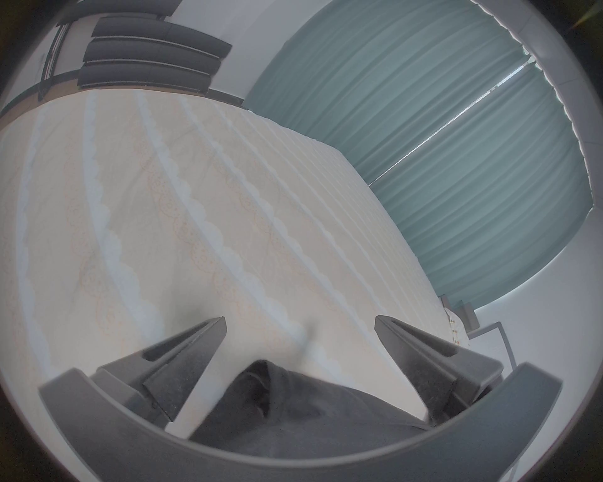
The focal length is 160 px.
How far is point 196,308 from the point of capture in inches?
3.63

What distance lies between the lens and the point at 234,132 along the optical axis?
0.242 metres

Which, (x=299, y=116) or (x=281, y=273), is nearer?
(x=281, y=273)

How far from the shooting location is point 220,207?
149mm

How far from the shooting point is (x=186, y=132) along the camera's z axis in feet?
0.529

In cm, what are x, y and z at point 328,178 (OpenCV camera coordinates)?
(7.7, -18.2, 44.8)

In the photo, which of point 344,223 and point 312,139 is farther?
point 312,139

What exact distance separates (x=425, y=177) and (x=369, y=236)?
1.109 m

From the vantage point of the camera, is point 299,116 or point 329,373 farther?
point 299,116

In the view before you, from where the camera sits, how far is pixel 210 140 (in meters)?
0.187

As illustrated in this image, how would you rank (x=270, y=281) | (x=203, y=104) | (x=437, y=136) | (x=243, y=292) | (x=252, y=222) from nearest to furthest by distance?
1. (x=243, y=292)
2. (x=270, y=281)
3. (x=252, y=222)
4. (x=203, y=104)
5. (x=437, y=136)

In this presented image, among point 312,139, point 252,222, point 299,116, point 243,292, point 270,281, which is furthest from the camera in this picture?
point 299,116

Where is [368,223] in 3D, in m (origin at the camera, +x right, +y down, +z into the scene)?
(0.208, -0.055, 0.480)

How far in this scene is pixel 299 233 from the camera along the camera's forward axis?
213 mm

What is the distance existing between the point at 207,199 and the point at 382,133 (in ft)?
4.743

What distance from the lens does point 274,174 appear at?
255 mm

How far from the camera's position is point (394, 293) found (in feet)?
1.129

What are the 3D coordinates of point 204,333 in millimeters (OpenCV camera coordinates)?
(-50, 48, 69)

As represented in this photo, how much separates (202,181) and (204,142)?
7.9 centimetres

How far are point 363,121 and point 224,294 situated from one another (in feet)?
5.042

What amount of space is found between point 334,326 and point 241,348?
10.6 centimetres

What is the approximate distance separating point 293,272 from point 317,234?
9.1 centimetres

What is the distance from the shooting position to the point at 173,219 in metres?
0.110
